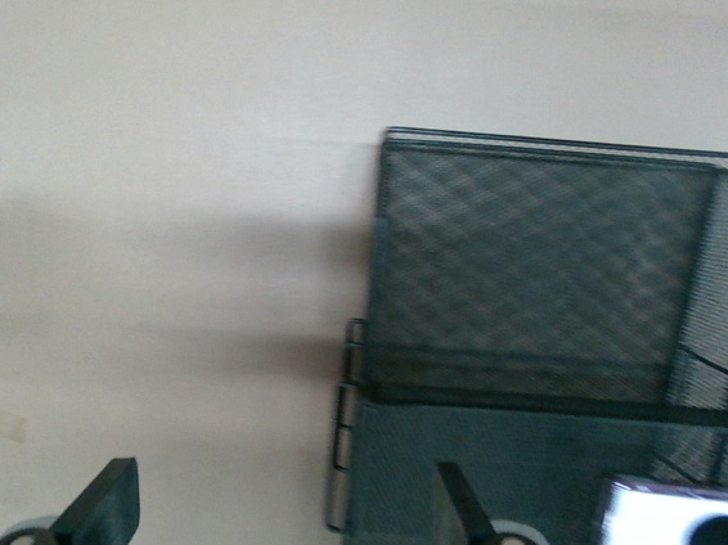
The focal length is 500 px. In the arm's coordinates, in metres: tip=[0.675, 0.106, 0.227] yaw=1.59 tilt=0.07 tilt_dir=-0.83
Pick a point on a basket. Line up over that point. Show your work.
Basket: pixel (538, 289)
Spot straight below the gripper: (320, 321)
Error right in the image ≈ 0.164 m
Error up in the image ≈ 0.023 m
Image right, in the arm's axes = (cos(yaw), sin(yaw)) = (cos(1.59), sin(1.59)) = (-0.019, 1.000)
Image up, in the arm's axes = (-sin(yaw), cos(yaw)) = (-1.000, -0.019)
Move = error right × image right + error up × image up = 0.164 × (-0.019, 1.000) + 0.023 × (-1.000, -0.019) = (-0.026, 0.164) m
New position = tip + move = (0.675, 0.106) + (-0.026, 0.164) = (0.649, 0.270) m
Distance to move = √((-0.026)² + 0.164²) = 0.166 m
Already lined up (within 0.02 m)? 0.166 ≥ 0.02, so no
